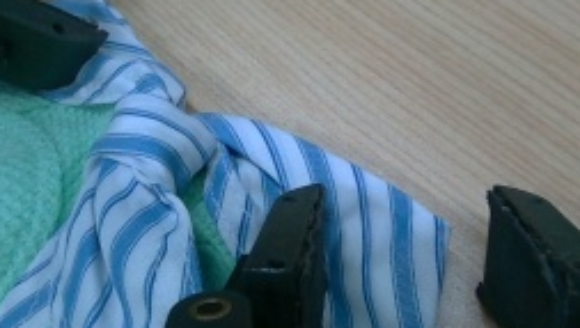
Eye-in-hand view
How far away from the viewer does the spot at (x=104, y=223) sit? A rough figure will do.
approx. 4 inches
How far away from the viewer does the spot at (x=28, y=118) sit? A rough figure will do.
approx. 5 inches
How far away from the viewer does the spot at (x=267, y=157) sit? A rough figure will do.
approx. 4 inches
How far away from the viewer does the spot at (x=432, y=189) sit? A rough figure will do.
approx. 4 inches
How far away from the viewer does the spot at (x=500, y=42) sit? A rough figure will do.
approx. 5 inches
